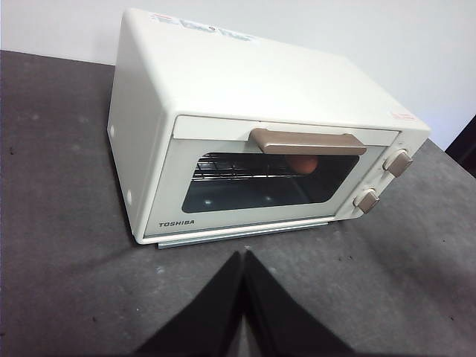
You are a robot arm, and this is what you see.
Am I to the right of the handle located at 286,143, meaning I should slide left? no
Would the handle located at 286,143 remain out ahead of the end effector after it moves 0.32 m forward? no
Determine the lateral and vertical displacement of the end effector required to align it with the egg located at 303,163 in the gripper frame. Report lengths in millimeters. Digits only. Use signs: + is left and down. -70, 54
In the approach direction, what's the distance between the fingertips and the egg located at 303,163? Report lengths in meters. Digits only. 0.280
